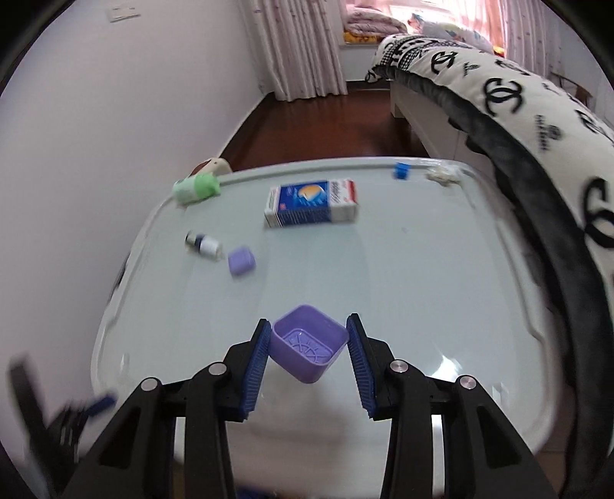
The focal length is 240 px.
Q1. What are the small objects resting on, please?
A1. A white tabletop

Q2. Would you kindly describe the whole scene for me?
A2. A black and blue two-fingered gripper is holding a small purple object above a white table. Several small items, including a blue and red box and a green object, lie on the table. Behind it are a bed with black and white bedding, a reddish-brown floor and pale curtains.

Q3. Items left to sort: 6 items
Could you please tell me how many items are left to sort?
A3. 6 items

Q4. When you look at this picture and think about how far things are from the camera, which would you say is nearer, the small purple square cup at (309, 341) or the green roll at (195, 188)? Tell me briefly.
A4. That's the small purple square cup.

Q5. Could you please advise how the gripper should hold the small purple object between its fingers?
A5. Gently, by its opposite sides

